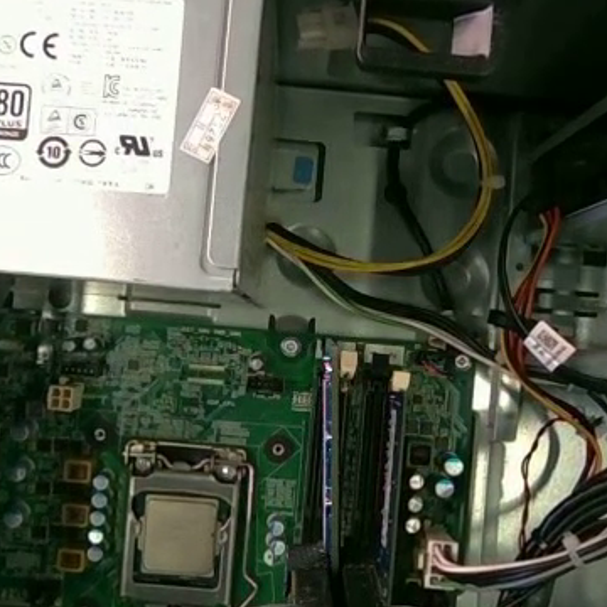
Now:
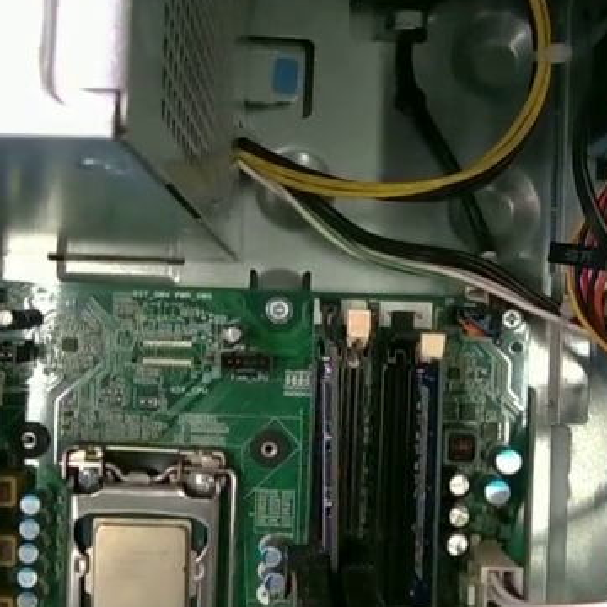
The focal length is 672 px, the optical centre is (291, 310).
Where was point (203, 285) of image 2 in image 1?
[234, 325]
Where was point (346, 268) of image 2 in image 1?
[342, 316]
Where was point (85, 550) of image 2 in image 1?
[139, 518]
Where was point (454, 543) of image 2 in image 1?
[411, 524]
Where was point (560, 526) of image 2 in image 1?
[493, 518]
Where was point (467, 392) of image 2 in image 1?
[427, 413]
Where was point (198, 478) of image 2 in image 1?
[225, 468]
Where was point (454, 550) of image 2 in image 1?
[410, 529]
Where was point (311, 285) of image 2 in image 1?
[314, 328]
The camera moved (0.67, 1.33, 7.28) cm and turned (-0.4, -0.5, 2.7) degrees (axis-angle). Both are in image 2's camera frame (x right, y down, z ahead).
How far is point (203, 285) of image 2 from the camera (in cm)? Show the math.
In image 1: (234, 325)
Lens distortion: small
Without the rotation = (234, 325) rotated by (0.4, 0.5, -2.7) degrees = (241, 323)
Parallax in x = 241 - 203 = 38 px
Pixels from centre = 241 - 291 = -50 px
Depth = (focal length * move right - pixels from centre * move ahead) / parallax = (672 * 0.67 - (-50) * 7.28) / 38 = (450.24 - (-364)) / 38 = 814.24 / 38 = 21.4 cm
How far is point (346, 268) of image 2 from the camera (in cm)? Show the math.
In image 1: (342, 316)
Lens distortion: small
Without the rotation = (342, 316) rotated by (0.4, 0.5, -2.7) degrees = (348, 309)
Parallax in y = 309 - 268 = 41 px
Pixels from centre = 309 - 310 = -1 px
Depth = (focal length * move down - pixels from centre * move ahead) / parallax = (672 * 1.33 - (-1) * 7.28) / 41 = (893.76 - (-7.28)) / 41 = 901.04 / 41 = 22.0 cm
